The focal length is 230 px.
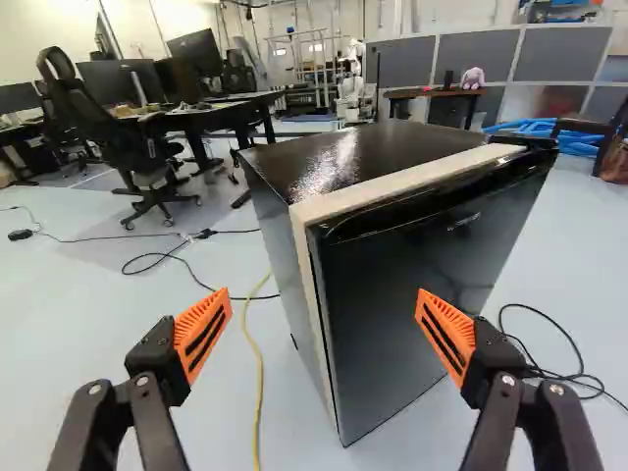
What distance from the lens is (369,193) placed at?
30.5cm

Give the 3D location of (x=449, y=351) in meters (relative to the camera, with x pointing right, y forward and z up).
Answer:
(0.073, 0.135, -0.062)

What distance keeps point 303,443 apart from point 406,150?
865 mm

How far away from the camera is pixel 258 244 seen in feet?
5.323

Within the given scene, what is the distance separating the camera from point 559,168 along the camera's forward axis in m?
2.283

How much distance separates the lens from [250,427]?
764 mm

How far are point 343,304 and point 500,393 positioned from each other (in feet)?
0.754

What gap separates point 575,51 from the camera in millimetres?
2329

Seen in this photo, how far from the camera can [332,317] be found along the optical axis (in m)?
0.328

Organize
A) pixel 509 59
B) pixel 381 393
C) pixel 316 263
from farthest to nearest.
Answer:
pixel 509 59, pixel 381 393, pixel 316 263

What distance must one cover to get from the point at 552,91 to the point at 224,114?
3.583 metres

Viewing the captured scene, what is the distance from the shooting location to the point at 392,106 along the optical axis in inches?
112.34

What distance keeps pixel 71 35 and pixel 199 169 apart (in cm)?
363.9

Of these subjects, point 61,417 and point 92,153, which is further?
point 92,153

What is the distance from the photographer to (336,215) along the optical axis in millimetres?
276

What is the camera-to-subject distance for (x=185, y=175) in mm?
2954

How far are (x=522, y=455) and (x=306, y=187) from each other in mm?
976

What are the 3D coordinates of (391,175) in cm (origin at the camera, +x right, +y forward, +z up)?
(10.1, 34.9, 10.4)

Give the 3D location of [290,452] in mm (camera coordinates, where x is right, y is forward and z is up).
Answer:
(-97, 702, -629)

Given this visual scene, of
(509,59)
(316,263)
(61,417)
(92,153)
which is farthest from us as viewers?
(92,153)

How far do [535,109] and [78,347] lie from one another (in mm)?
4577

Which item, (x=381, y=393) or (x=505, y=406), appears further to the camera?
(x=381, y=393)

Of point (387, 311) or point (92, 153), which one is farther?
point (92, 153)
